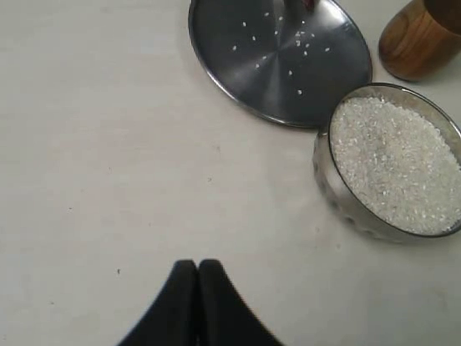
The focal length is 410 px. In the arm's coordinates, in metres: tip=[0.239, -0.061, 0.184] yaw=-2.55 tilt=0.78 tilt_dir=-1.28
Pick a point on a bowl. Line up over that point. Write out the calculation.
Bowl: pixel (342, 200)
Spot straight below the gripper: (118, 322)
Gap right in the picture: about 0.160 m
Gap up in the picture: about 0.090 m
Picture right, in the arm's axes = (cos(yaw), sin(yaw)) = (cos(-2.55), sin(-2.55)) = (-0.830, -0.558)
Picture up, in the arm's axes = (-sin(yaw), cos(yaw)) = (0.558, -0.830)
Move = gap right * picture right + gap up * picture up = 0.160 * (-0.830, -0.558) + 0.090 * (0.558, -0.830) = (-0.083, -0.164) m
Target = tip + move = (0.239, -0.061) + (-0.083, -0.164) = (0.156, -0.225) m
Length of the move = sqrt((-0.083)^2 + (-0.164)^2) = 0.184 m
Lined up already (within 0.02 m)? 0.184 >= 0.02, so no
